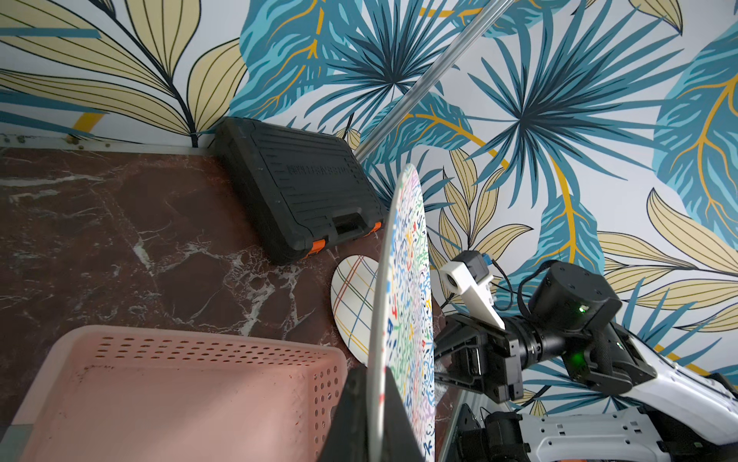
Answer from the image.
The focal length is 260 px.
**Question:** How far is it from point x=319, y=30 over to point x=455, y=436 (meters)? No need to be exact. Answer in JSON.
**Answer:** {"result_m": 0.83}

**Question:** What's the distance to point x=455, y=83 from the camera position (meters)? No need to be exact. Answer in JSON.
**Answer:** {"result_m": 0.74}

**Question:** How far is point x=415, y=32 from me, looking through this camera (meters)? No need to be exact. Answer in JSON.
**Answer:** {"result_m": 0.60}

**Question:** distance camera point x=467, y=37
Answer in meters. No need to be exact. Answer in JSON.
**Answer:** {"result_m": 0.70}

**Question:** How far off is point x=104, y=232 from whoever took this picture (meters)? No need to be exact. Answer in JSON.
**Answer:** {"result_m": 0.33}

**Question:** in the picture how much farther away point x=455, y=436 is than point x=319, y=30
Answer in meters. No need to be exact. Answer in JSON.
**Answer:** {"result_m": 0.12}

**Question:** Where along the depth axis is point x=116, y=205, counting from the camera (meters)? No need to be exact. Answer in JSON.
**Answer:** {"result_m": 0.35}

